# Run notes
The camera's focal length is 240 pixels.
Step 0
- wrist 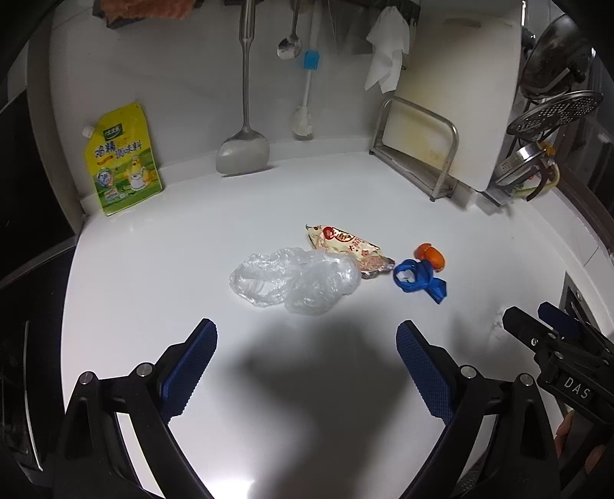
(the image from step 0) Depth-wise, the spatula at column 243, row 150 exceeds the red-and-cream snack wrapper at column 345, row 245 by 6.0 cm.
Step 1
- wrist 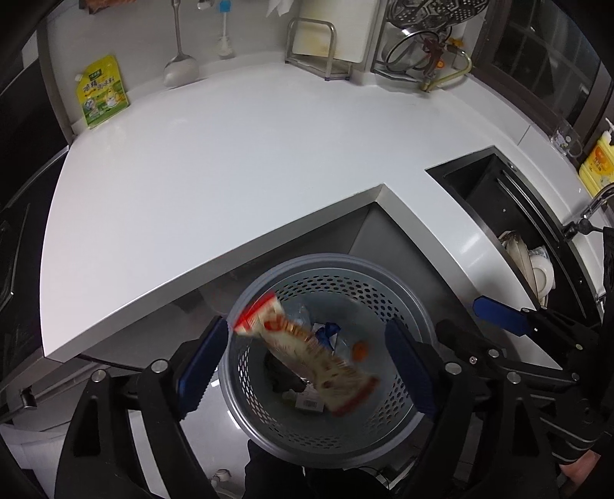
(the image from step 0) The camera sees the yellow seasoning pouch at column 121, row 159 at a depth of 27.8 cm.
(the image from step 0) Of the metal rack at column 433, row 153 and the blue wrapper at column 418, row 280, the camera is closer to the blue wrapper.
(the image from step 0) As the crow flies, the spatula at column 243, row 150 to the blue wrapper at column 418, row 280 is 32.3 cm.
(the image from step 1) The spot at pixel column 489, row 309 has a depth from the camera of 14.4 cm.
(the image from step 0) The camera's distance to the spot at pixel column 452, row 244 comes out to 34.2 cm.
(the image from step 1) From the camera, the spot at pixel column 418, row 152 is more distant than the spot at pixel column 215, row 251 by 13.1 cm.
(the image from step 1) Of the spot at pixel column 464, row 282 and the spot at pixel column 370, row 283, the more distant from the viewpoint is the spot at pixel column 370, row 283.
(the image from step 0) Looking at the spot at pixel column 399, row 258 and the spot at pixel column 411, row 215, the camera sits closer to the spot at pixel column 399, row 258.
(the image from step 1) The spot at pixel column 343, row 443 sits 22.4 cm from the camera.
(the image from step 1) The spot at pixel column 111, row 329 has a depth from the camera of 17.3 cm.
